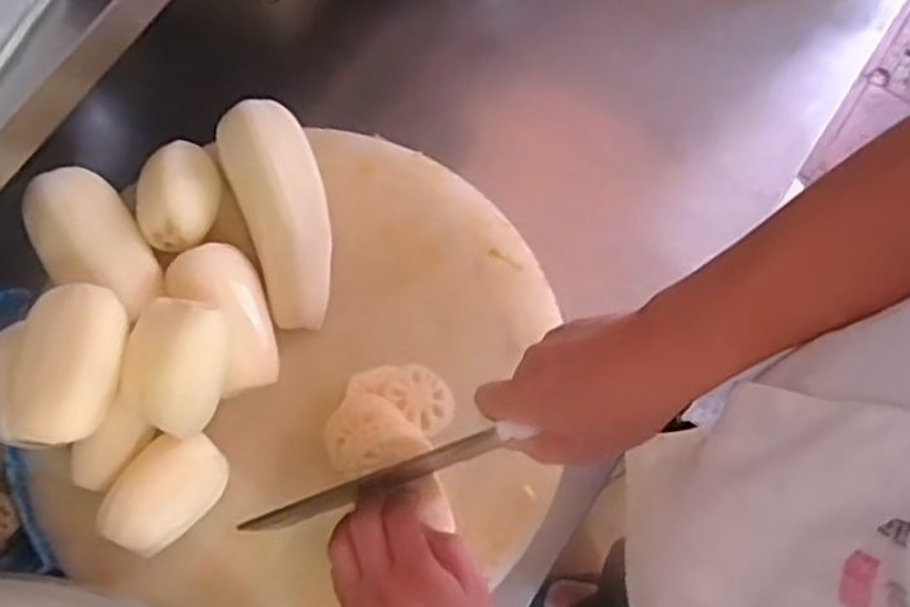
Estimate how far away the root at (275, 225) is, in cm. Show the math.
Edge pixels: (242, 100), (319, 327)
Physical size ≈ 20.3 cm
Apparent size = √((319 - 242)² + (327 - 100)²) = 240 px
Focal length ≈ 740 px
Distance = focal length × physical size / apparent size = 740 × 20.3 / 240 = 62.6 cm
